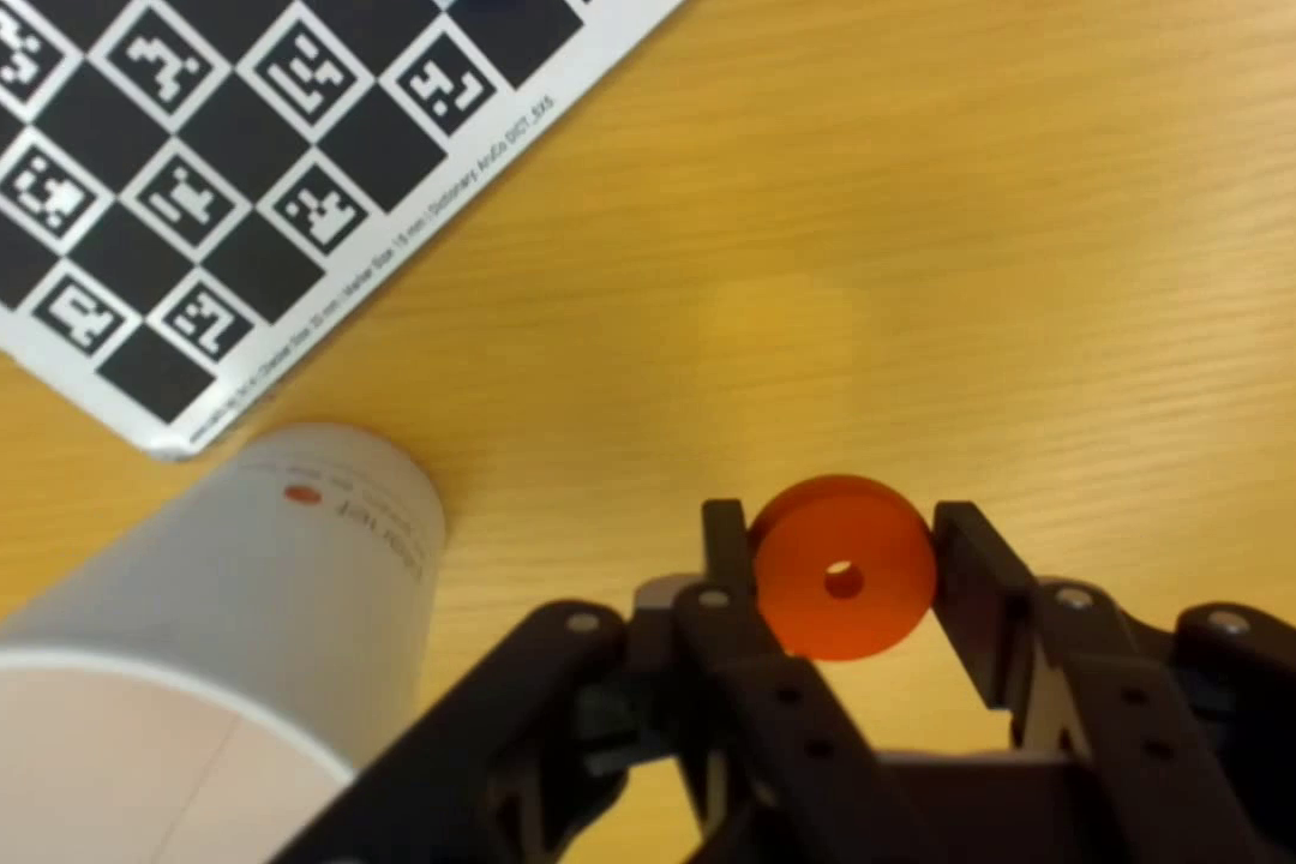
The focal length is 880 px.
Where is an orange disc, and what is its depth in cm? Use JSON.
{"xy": [835, 537], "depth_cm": 16.0}
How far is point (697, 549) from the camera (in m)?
0.249
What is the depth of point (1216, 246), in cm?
21.4
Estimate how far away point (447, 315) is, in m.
0.216
